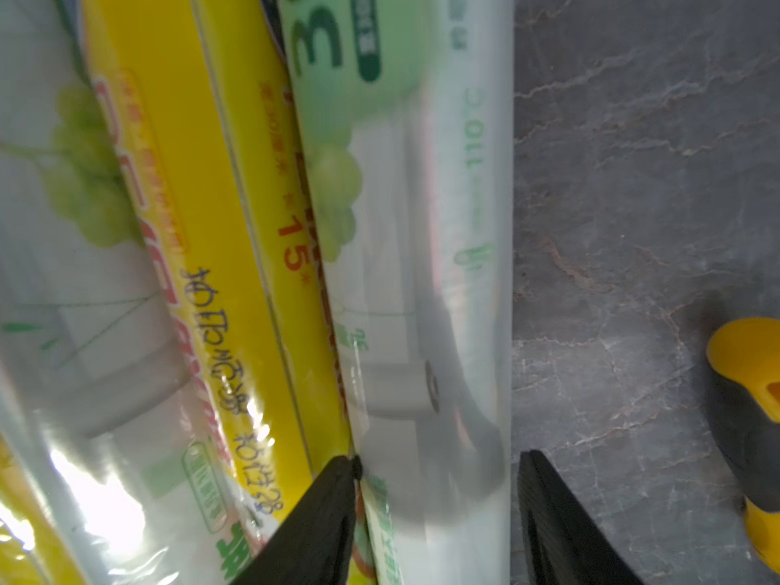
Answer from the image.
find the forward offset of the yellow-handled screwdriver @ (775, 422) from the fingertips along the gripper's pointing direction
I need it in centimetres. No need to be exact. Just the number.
1
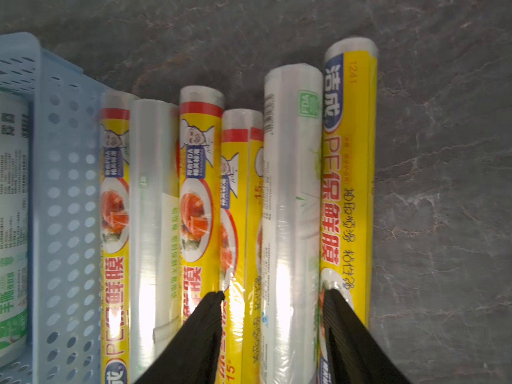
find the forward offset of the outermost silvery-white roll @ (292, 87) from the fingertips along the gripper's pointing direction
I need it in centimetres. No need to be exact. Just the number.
11
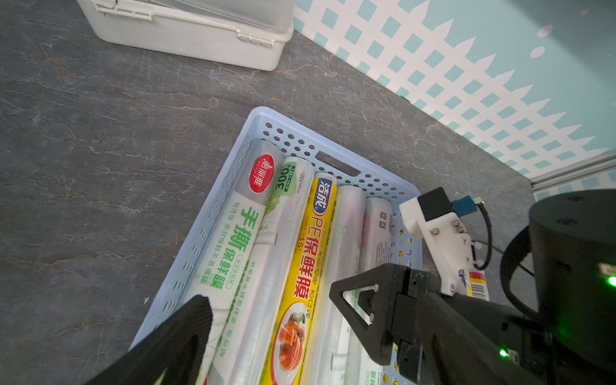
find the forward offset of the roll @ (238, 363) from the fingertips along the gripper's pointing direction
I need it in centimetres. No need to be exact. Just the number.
4
